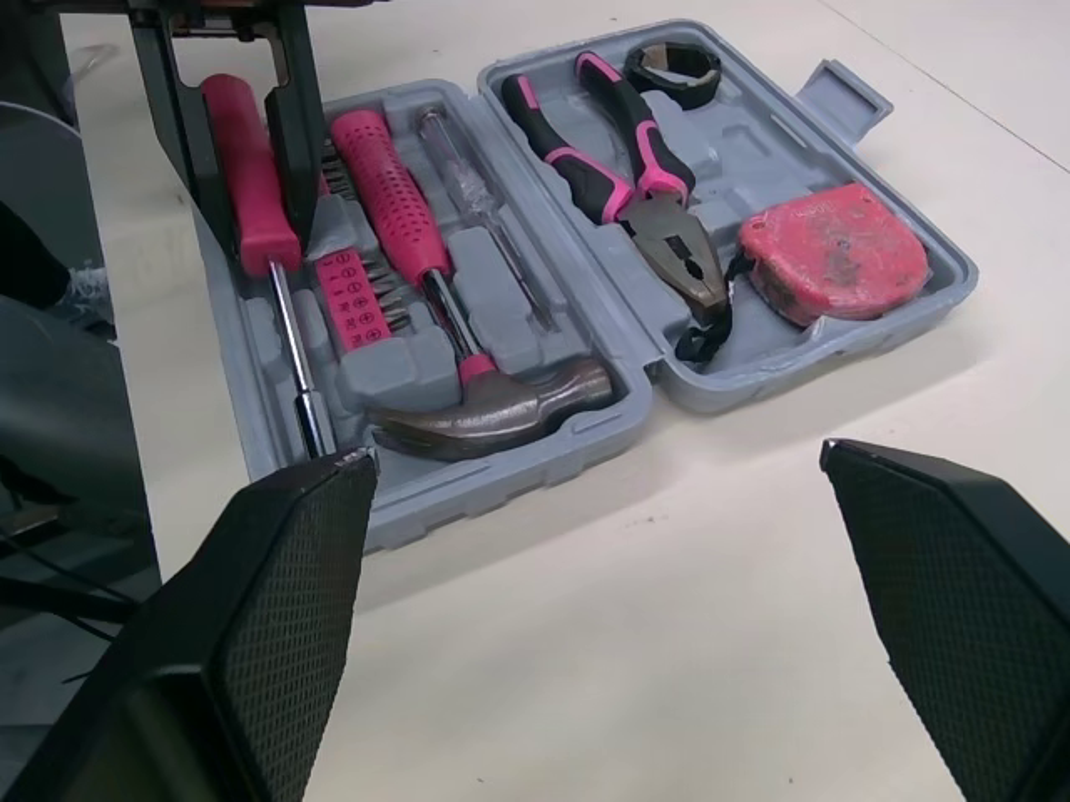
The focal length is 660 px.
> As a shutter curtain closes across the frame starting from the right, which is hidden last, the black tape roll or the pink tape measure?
the black tape roll
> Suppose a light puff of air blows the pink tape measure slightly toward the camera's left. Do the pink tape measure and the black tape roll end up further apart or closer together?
closer together
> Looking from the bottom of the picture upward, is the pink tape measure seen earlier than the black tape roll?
yes
